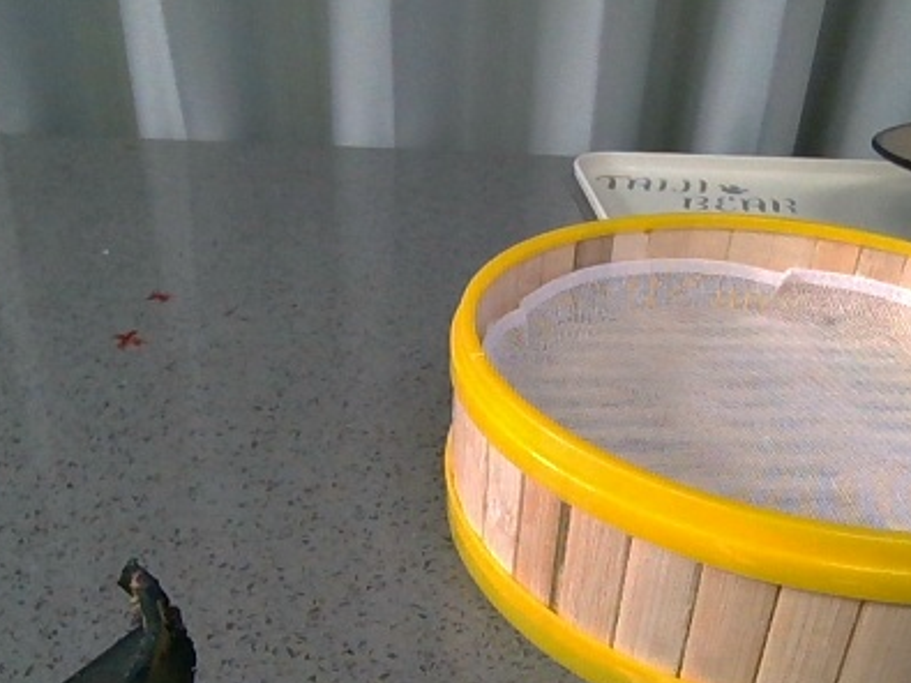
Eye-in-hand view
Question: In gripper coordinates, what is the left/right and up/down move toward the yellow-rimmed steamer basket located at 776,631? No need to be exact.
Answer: Shift 2 in to the right and 3 in down.

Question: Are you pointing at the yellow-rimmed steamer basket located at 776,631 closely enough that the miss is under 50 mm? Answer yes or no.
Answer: no

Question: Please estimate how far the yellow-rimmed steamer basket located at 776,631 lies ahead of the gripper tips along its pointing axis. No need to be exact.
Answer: Roughly 3 in ahead of the tips.

